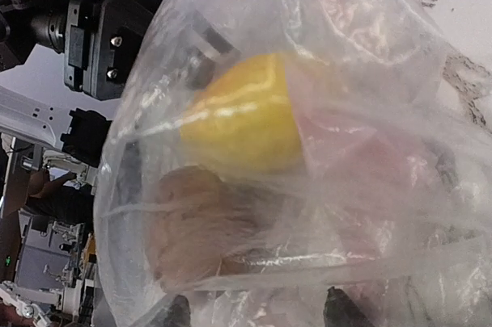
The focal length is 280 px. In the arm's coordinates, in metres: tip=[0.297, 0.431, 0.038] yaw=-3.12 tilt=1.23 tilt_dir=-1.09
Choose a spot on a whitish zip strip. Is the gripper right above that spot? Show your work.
Whitish zip strip: pixel (324, 262)
Spot straight below the gripper: (304, 308)
Error right in the picture ≈ 0.012 m
Error up in the picture ≈ 0.019 m
Picture right, in the arm's axes = (cos(yaw), sin(yaw)) = (cos(-3.12), sin(-3.12)) = (-1.000, -0.022)
Picture up, in the arm's axes = (-sin(yaw), cos(yaw)) = (0.022, -1.000)
Move = error right · picture right + error up · picture up = 0.012 · (-1.000, -0.022) + 0.019 · (0.022, -1.000) = (-0.012, -0.019) m
New position = tip + move = (0.297, 0.431) + (-0.012, -0.019) = (0.285, 0.412) m
Distance to move = √((-0.012)² + (-0.019)²) = 0.022 m
Lined up (within 0.02 m)? 0.022 ≥ 0.02, so no
